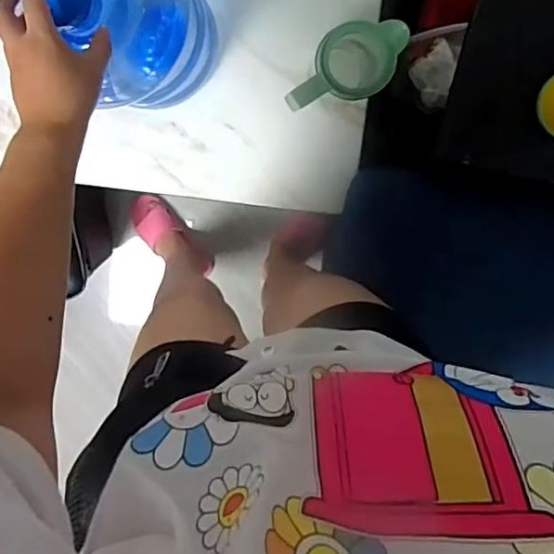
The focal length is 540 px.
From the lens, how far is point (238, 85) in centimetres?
77.5

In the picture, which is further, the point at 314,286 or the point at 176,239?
the point at 176,239

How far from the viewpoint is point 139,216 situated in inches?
50.68

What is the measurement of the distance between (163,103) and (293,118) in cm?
21.2

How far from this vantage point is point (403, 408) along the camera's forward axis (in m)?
0.298

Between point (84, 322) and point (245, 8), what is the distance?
99.1cm

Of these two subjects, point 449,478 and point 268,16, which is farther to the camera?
point 268,16

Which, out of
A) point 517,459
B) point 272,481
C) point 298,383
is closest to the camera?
point 272,481

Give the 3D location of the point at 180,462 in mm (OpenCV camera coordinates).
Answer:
(-47, 83, 269)

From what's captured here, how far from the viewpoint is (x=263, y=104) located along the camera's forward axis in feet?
2.599

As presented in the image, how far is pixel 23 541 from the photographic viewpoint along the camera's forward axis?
21.3 cm

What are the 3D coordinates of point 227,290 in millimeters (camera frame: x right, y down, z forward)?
(-127, 23, 1339)

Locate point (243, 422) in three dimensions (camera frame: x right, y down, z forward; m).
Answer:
(-0.018, 0.066, 0.274)

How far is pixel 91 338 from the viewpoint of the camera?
1.443 meters

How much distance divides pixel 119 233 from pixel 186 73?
2.345 ft

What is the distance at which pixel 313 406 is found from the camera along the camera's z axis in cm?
29.7

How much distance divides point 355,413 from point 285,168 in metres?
0.589

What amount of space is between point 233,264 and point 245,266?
3.0 centimetres

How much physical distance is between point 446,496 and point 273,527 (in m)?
0.082

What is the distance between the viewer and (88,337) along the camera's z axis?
1.438 meters

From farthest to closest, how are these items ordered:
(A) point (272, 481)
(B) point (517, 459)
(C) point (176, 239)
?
(C) point (176, 239) > (B) point (517, 459) > (A) point (272, 481)

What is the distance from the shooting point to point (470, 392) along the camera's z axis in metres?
0.301

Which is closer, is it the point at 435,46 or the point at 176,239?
the point at 435,46
